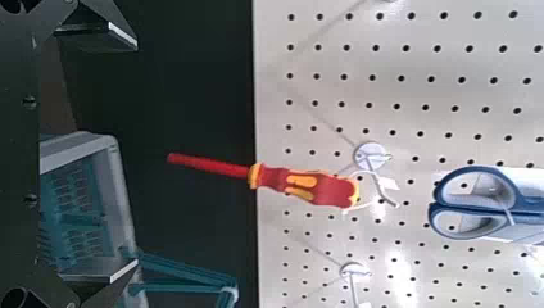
> I need to know if the spot at pixel column 249, row 57 is closer than 18 cm to the camera. Write 1 for yes and 0 for no.
0
> Estimate the distance between the camera and the spot at pixel column 357, row 99. In cm, please. Roughly is fine.
30
> depth of the spot at pixel column 345, row 199
In cm, please. Roughly is fine.
24
> Estimate how far from the lens the spot at pixel column 323, row 263 is. In cm, please. Roughly is fine.
39
